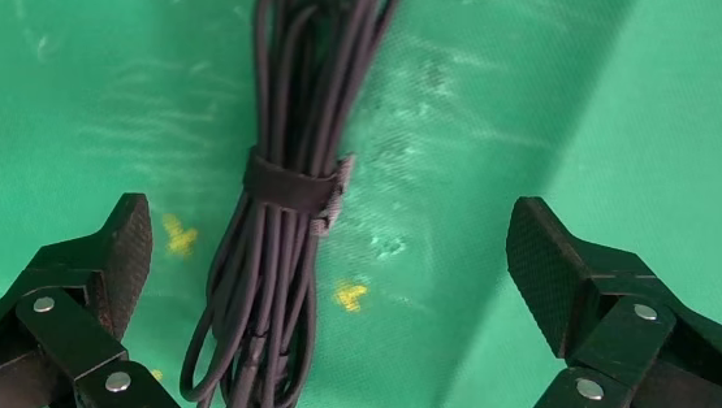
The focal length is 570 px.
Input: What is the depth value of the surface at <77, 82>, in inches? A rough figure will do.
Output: 7
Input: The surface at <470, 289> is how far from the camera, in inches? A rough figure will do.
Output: 8
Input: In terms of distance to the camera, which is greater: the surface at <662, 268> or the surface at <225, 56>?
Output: surface at <662, 268>
